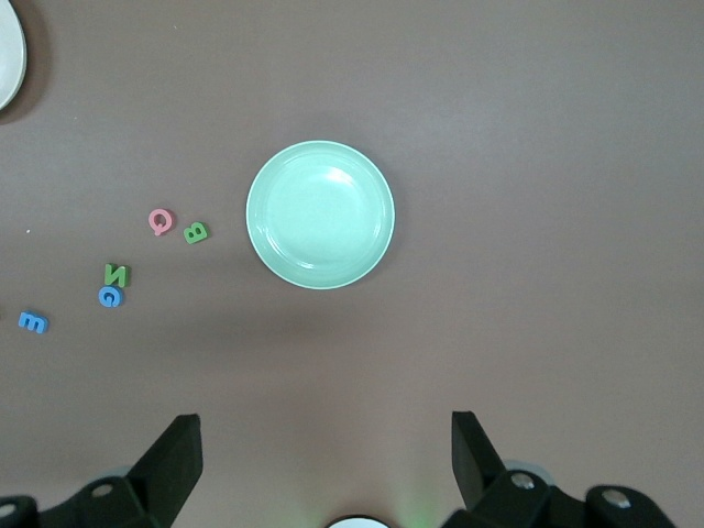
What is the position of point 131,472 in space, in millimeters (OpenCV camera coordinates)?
(-60, 56, 114)

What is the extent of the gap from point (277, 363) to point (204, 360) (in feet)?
0.367

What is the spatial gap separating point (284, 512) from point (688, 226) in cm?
74.0

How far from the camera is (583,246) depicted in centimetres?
59.3

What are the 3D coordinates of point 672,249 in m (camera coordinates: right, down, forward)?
(0.446, -0.023, 0.590)

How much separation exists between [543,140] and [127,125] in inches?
22.26

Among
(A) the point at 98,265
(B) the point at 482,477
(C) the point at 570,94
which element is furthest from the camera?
(A) the point at 98,265

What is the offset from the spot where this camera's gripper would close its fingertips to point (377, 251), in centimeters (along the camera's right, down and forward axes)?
(4.2, -7.9, 41.6)

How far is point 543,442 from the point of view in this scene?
650 mm

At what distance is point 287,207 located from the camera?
589 mm

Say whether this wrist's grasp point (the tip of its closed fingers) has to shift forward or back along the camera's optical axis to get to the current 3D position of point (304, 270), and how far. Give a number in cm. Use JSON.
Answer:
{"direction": "forward", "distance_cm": 43.5}

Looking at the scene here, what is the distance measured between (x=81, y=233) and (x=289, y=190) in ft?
1.013

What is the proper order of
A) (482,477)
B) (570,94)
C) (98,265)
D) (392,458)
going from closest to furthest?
1. (482,477)
2. (570,94)
3. (98,265)
4. (392,458)

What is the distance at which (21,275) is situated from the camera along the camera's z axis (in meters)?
0.620

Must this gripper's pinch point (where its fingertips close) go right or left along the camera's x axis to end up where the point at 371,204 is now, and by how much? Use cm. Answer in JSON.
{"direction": "right", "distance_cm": 3.4}

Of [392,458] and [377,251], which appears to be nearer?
[377,251]

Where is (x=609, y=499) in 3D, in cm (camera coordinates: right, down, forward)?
(5.7, 5.2, 9.4)

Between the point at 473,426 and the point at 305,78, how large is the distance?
0.531 meters

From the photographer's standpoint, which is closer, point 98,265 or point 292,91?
point 292,91

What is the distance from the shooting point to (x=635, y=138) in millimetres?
564

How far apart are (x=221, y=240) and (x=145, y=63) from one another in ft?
0.833

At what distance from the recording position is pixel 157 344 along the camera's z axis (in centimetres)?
63.6

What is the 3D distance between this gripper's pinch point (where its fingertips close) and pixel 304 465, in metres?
0.569

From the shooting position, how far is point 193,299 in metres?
0.621

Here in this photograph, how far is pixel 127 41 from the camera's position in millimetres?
557

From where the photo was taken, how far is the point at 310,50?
0.554 m
